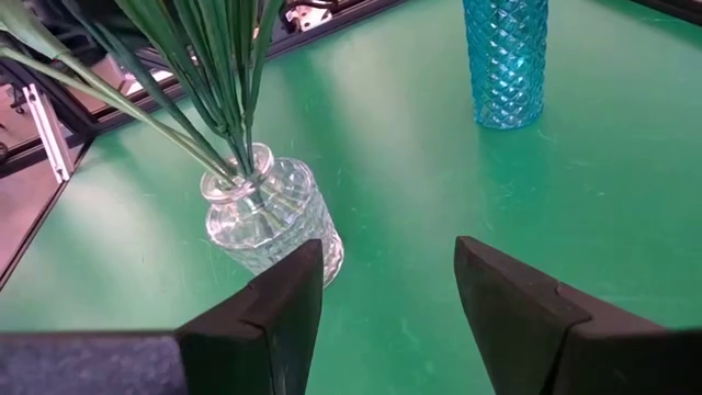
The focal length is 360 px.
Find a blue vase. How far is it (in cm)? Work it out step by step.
Location: (506, 22)
Edges: (470, 64), (544, 64)
Span in the image = 544 - 470 = 74 px
True span: about 5.1 cm
Distance from the camera = focal length * true span / span in the image = 360 * 5.1 / 74 = 24.8 cm
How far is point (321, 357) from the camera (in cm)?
21.6
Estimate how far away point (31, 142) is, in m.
0.63
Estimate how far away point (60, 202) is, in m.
0.47
